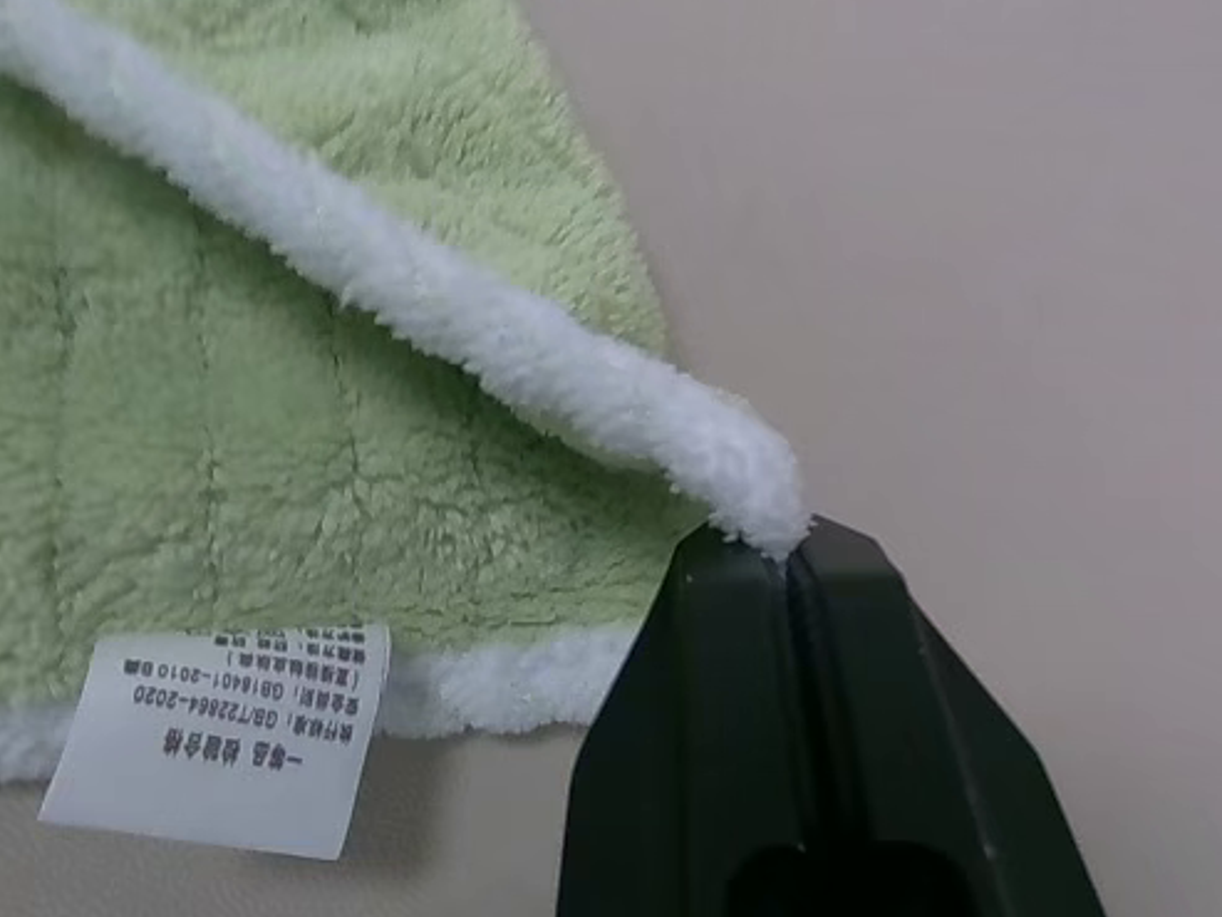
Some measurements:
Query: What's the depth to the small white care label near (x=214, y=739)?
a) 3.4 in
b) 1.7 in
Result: a)
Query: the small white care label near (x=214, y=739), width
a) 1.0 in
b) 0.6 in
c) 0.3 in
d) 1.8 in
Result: a)
